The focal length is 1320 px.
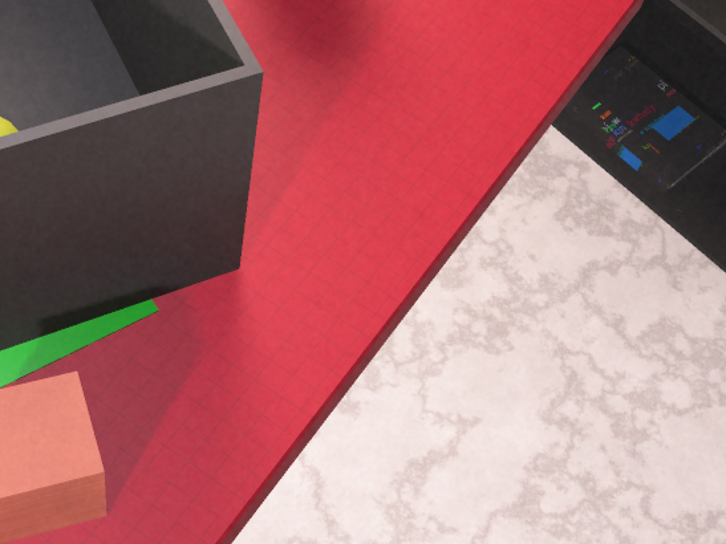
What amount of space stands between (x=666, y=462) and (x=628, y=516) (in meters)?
0.089

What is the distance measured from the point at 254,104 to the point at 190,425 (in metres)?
0.179

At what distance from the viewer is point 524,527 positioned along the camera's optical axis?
4.874 ft

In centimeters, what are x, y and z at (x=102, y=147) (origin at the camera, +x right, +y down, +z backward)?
(-11.8, -5.7, -59.7)

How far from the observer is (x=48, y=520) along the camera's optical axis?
2.102 ft

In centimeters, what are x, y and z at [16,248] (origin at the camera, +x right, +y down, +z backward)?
(-16.7, -1.1, -63.0)

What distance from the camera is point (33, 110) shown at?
0.784 meters

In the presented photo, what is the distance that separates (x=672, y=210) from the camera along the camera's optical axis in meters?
1.746

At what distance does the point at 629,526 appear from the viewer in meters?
1.505

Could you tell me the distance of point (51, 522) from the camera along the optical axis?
643 millimetres

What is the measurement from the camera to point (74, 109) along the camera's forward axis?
789mm

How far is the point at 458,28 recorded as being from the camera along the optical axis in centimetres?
87.4

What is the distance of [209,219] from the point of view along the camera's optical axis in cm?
69.0

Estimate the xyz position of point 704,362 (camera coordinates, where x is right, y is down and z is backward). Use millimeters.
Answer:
(416, 111, -1637)

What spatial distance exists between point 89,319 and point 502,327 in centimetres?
96.2
